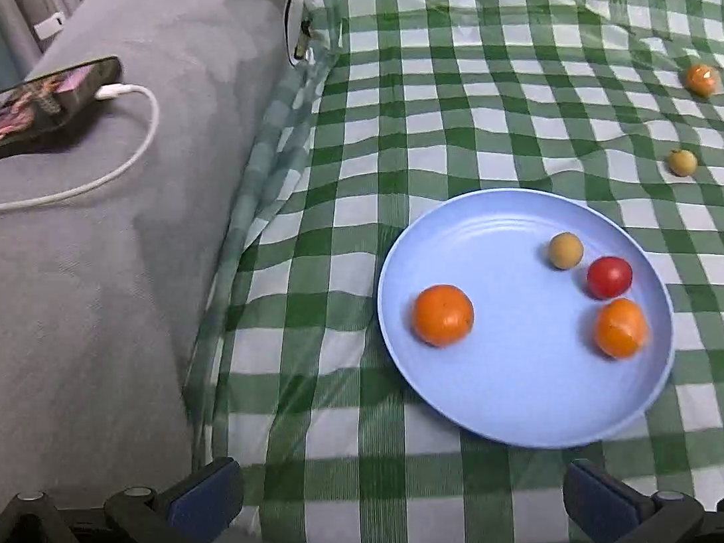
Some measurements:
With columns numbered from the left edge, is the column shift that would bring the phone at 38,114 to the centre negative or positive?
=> positive
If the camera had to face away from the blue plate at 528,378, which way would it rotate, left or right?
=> left
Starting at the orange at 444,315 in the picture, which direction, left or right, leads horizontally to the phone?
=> left
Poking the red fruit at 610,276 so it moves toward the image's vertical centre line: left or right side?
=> right
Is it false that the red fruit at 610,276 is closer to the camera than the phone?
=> yes
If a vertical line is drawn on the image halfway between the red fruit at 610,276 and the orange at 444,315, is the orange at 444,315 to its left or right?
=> left
